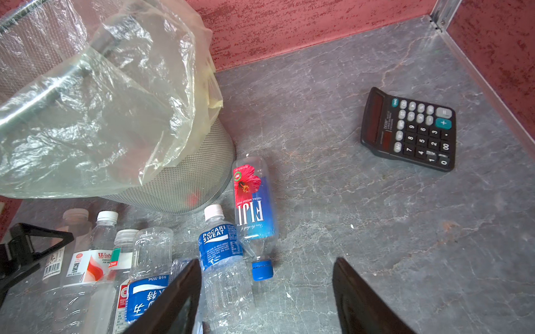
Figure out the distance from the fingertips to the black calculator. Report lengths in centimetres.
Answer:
Approx. 35.0 cm.
